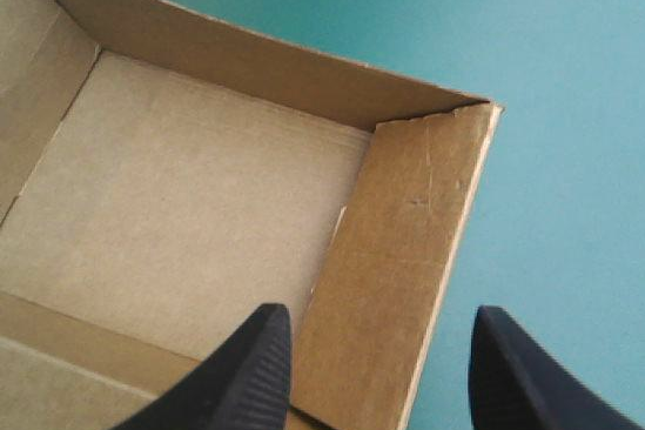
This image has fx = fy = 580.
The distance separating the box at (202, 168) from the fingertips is 29.6 centimeters.
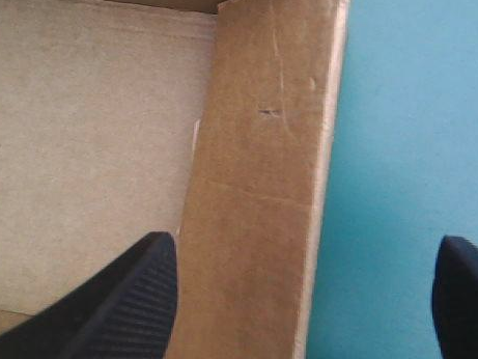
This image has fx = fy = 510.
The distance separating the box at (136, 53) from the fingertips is 20.9 centimeters.
